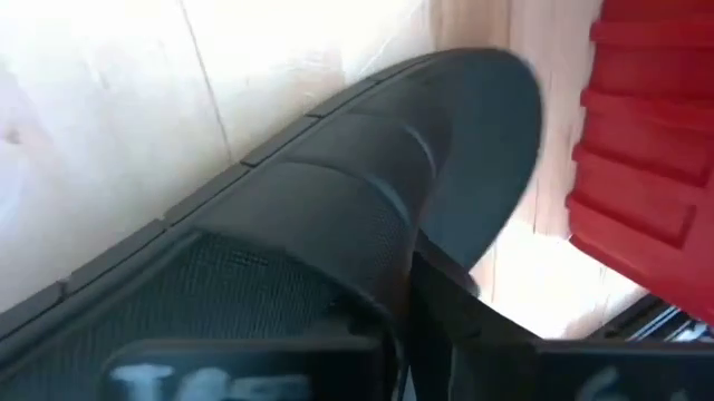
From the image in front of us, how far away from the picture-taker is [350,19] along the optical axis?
0.119 meters

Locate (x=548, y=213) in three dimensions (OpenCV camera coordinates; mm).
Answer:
(113, 6, 215)

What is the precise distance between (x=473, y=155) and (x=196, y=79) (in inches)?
4.46

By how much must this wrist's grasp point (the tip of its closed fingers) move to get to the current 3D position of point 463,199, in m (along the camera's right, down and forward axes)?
(0.038, -0.020, 0.058)

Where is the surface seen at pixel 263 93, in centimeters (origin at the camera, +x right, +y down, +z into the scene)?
(-3.0, -3.5, 11.5)

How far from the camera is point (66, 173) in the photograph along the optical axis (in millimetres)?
99

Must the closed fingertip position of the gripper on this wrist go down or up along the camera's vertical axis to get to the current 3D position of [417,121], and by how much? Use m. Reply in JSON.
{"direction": "up", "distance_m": 0.046}

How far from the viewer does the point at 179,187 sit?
114mm

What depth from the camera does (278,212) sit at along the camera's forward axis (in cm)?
8.7

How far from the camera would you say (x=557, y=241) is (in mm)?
232

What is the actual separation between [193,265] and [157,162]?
0.134ft

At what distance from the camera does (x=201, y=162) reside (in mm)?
115

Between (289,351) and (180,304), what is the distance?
0.065m

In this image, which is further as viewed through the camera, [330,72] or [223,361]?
[330,72]

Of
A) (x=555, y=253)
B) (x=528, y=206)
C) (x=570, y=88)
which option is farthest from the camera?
(x=555, y=253)

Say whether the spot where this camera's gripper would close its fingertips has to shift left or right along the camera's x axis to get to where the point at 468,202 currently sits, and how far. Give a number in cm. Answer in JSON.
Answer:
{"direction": "right", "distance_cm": 4.0}

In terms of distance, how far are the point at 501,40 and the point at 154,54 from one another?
0.130m

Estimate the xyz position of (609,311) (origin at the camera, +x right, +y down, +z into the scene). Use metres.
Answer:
(0.221, 0.096, 0.315)

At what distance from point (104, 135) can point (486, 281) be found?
0.196 m

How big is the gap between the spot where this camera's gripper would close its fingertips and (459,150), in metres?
0.068

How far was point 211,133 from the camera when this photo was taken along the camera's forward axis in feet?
0.370

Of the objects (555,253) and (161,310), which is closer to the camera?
(161,310)

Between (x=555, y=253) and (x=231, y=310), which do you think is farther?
(x=555, y=253)

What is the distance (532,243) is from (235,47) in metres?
0.195

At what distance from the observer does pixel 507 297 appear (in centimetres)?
22.9

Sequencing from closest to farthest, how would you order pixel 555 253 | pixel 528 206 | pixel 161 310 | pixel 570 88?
1. pixel 161 310
2. pixel 570 88
3. pixel 528 206
4. pixel 555 253

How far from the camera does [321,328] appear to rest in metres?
0.062
